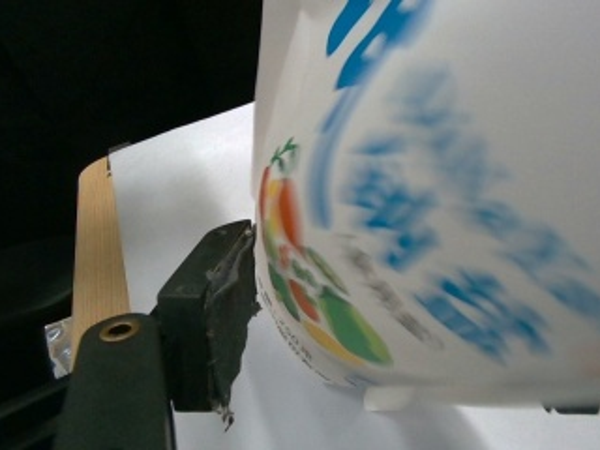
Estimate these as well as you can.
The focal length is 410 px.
### Between the surface at (552, 57) and the surface at (216, 405), which is at greater depth?
The surface at (216, 405).

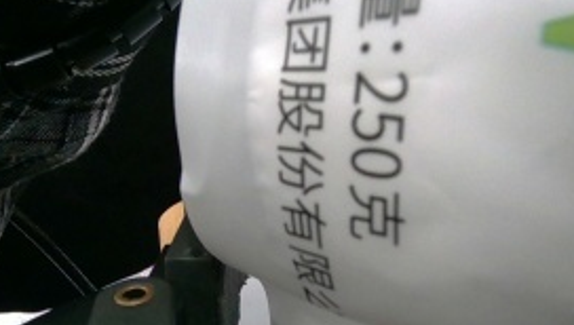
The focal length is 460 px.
### Between the surface at (243, 311) and the surface at (207, 91), which is at greater depth?
The surface at (243, 311).

